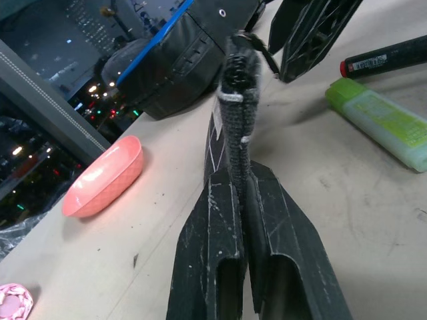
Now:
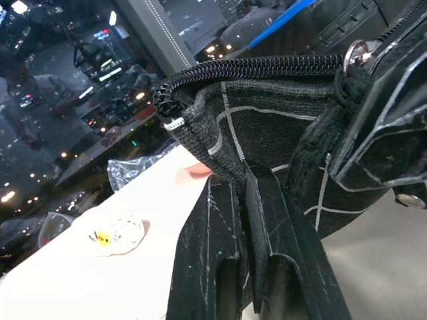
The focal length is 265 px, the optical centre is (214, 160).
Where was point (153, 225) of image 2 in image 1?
[44, 291]
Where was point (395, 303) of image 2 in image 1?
hidden
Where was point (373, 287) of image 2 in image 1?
hidden
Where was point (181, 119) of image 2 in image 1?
moved
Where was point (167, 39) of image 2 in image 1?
[29, 86]
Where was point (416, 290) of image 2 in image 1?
hidden
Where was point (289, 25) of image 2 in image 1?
[145, 61]
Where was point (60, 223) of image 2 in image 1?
out of view
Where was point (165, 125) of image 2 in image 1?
moved
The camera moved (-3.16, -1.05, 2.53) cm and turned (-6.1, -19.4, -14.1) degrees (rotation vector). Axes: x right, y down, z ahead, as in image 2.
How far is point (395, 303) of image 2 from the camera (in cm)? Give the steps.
Same point in image 1: hidden, so can't triangulate
Estimated depth ≈ 12.6 cm
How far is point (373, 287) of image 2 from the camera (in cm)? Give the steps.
Same point in image 1: hidden, so can't triangulate
Estimated depth ≈ 13.6 cm
